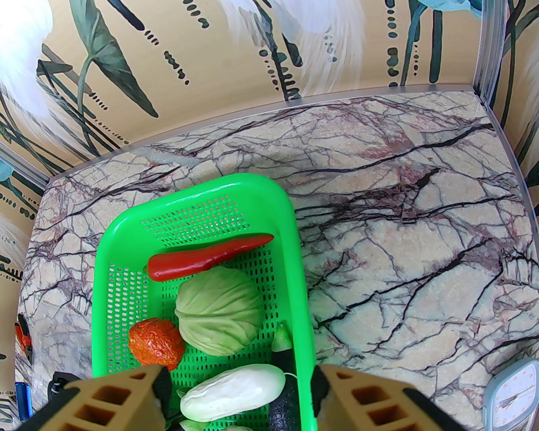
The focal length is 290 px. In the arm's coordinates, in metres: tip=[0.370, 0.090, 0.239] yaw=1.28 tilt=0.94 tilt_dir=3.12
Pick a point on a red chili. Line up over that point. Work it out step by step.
Red chili: pixel (165, 267)
Going straight down, the gripper lands at: (307, 343)
Error right in the image ≈ -0.190 m
Error up in the image ≈ 0.099 m
Image right, in the arm's axes = (cos(yaw), sin(yaw)) = (cos(1.28), sin(1.28)) = (0.287, 0.958)
Image up, in the arm's axes = (-sin(yaw), cos(yaw)) = (-0.958, 0.287)
Move = error right × image right + error up × image up = -0.190 × (0.287, 0.958) + 0.099 × (-0.958, 0.287) = (-0.149, -0.154) m
Goal = tip + move = (0.370, 0.090) + (-0.149, -0.154) = (0.221, -0.064) m
Length of the move = √((-0.149)² + (-0.154)²) = 0.214 m
Lined up to begin with (within 0.02 m)? 0.214 ≥ 0.02, so no
